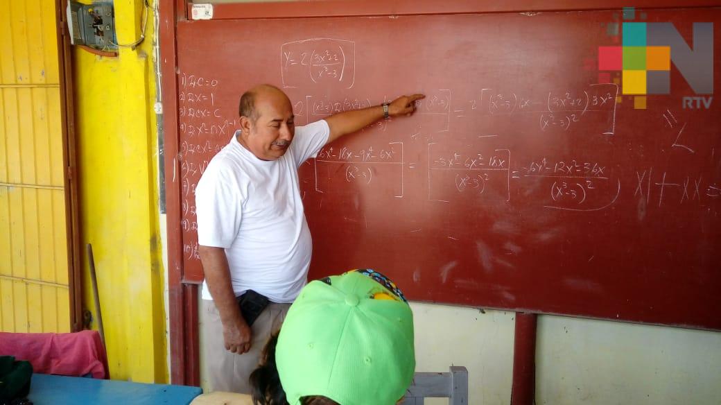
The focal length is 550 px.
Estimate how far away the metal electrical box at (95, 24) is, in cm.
306.4
